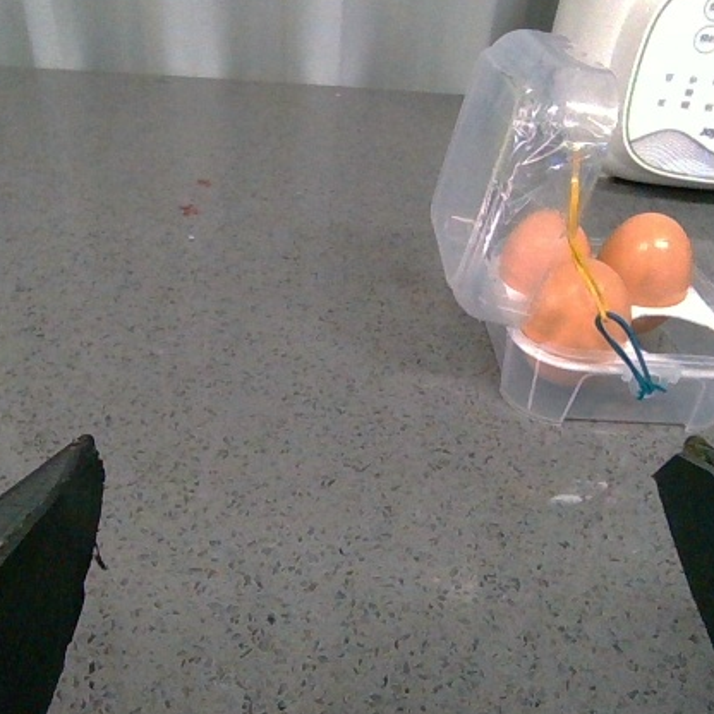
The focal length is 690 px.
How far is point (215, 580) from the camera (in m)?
0.207
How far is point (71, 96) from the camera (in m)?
0.664
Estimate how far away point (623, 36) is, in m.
0.454
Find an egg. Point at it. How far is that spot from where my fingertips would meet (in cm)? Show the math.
Where the fingertips would meet: pixel (380, 462), depth ~ 10.2 cm
Egg: pixel (536, 246), depth ~ 24.5 cm
Ahead = object depth - fingertip depth = 24.5 - 10.2 = 14.3 cm
Right of the fingertips ~ 6.9 cm
Down from the fingertips ~ -4.7 cm
Distance = sqrt(ahead**2 + right**2 + down**2) = sqrt(14.3**2 + 6.9**2 + (-4.7)**2) = 16.6 cm
